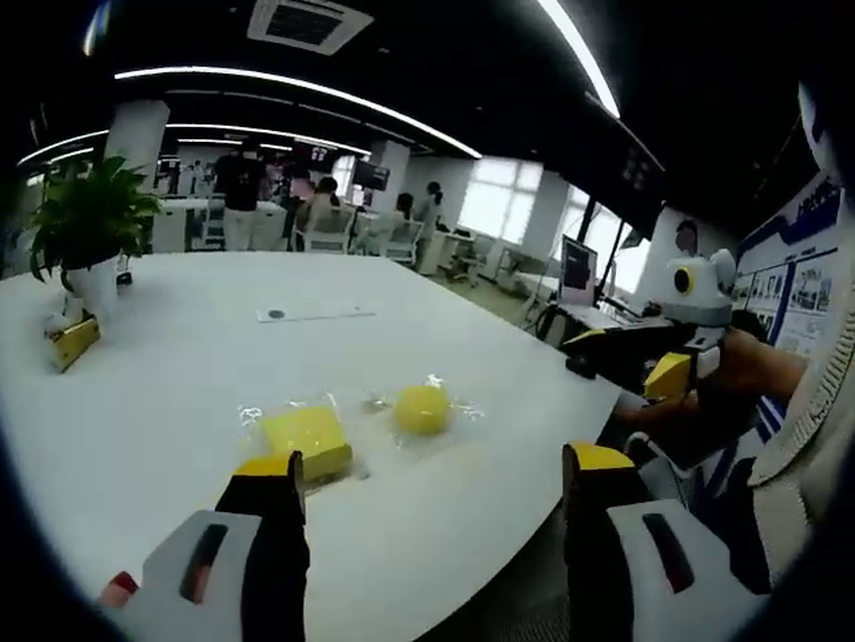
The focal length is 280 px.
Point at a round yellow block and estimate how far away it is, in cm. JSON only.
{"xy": [422, 408], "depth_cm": 36.5}
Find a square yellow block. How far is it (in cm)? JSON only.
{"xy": [306, 435], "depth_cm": 25.8}
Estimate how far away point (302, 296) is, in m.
0.677
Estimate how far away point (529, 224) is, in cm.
489.9
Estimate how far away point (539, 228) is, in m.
4.788
